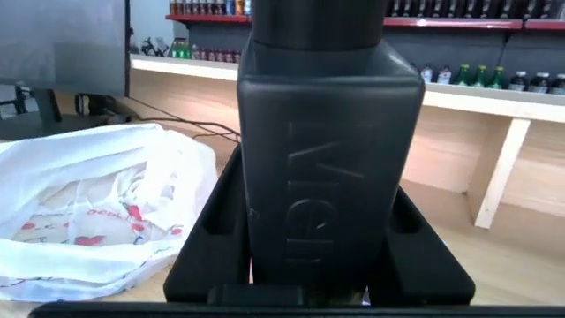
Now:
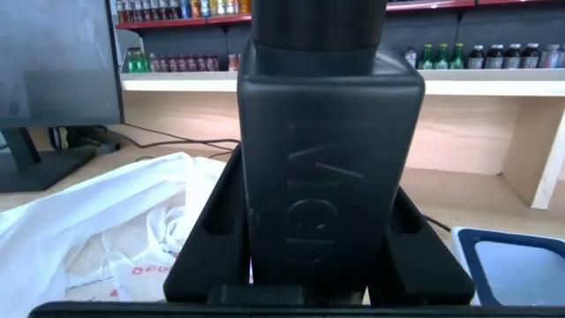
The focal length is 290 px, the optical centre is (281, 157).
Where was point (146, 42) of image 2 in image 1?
[191, 34]
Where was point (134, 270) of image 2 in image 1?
[89, 211]
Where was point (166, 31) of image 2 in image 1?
[210, 25]
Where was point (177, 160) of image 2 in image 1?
[151, 129]
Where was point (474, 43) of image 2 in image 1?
[517, 69]
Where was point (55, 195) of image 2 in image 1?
[43, 139]
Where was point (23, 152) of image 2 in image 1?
[48, 111]
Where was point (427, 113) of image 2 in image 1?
hidden
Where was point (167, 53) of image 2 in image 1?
[208, 46]
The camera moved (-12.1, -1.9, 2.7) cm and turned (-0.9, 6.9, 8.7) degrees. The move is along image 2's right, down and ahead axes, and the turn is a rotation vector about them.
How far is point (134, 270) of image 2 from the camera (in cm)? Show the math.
In image 1: (89, 211)
Lens distortion: small
Without the rotation = (89, 211) rotated by (0.9, -6.9, -8.7) degrees = (47, 245)
Parallax in x = 47 - 134 = -87 px
Pixels from centre = 47 - 281 = -234 px
Depth = (focal length × move right - pixels from centre × move ahead) / parallax = (290 × (-12.1) - (-234) × 2.7) / (-87) = (-3509 - (-631.8)) / (-87) = -2877.2 / (-87) = 33.1 cm
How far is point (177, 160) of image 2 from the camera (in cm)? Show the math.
In image 1: (151, 129)
Lens distortion: small
Without the rotation = (151, 129) rotated by (0.9, -6.9, -8.7) degrees = (103, 147)
Parallax in x = 103 - 177 = -74 px
Pixels from centre = 103 - 281 = -178 px
Depth = (focal length × move right - pixels from centre × move ahead) / parallax = (290 × (-12.1) - (-178) × 2.7) / (-74) = (-3509 - (-480.6)) / (-74) = -3028.4 / (-74) = 40.9 cm
